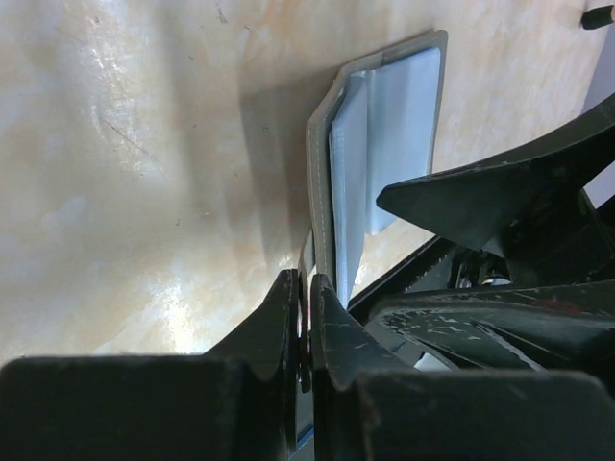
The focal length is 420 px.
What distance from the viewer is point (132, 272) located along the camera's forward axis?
15.2 centimetres

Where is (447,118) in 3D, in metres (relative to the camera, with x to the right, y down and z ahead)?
(0.098, -0.078, 0.290)

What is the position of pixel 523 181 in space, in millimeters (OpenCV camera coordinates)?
(96, -22, 184)

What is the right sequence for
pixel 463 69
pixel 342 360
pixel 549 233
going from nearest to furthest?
pixel 342 360, pixel 549 233, pixel 463 69

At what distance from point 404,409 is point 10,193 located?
0.411 feet

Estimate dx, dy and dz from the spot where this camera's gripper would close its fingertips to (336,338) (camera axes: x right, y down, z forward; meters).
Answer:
(0.007, 0.003, -0.064)

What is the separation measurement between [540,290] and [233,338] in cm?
10.2

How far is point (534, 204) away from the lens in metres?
0.192

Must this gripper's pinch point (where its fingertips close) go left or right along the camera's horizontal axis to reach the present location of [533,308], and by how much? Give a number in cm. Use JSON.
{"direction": "right", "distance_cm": 7.2}

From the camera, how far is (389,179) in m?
0.247

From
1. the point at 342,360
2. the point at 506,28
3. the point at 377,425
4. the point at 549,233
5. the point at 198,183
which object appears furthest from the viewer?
the point at 506,28

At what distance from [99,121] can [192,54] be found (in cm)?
3.8

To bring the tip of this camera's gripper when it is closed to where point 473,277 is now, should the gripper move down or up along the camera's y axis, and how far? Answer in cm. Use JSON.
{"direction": "down", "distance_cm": 2.8}

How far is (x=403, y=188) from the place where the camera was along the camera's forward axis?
19.6 cm

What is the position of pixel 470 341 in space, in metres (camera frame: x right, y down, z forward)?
(0.059, 0.040, 0.151)

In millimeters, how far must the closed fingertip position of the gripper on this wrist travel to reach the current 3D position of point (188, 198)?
55

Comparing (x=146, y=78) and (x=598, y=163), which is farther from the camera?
(x=598, y=163)

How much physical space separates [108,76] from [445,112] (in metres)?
0.227

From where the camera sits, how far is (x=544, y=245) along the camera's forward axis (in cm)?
19.4

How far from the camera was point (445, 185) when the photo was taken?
0.626ft

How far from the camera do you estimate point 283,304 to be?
10.8cm

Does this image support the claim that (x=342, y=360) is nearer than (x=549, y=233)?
Yes

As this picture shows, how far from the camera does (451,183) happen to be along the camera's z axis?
190 millimetres

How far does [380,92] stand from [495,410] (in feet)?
0.670

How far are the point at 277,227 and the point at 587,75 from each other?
1.752ft

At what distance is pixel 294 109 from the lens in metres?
0.181
